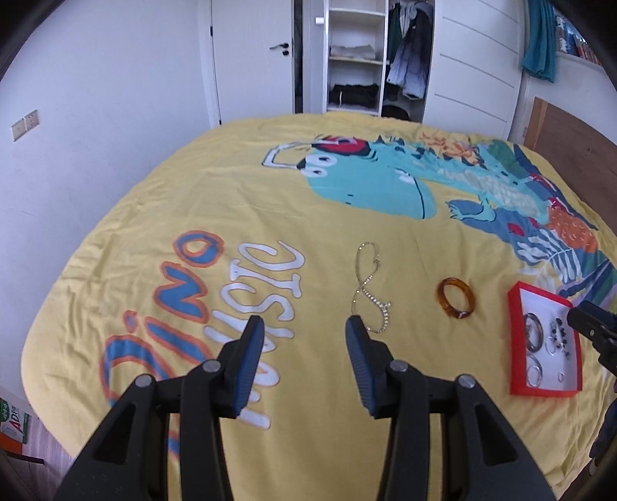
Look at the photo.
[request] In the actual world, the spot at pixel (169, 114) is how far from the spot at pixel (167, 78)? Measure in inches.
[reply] about 12.9 in
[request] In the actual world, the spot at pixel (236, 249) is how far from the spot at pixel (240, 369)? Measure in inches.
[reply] about 13.3 in
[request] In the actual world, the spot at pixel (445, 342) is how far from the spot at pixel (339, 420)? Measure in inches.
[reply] about 7.3 in
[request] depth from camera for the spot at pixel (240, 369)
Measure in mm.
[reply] about 77 mm
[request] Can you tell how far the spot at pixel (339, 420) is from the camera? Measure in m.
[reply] about 0.220 m
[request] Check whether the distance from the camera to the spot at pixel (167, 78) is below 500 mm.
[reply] no
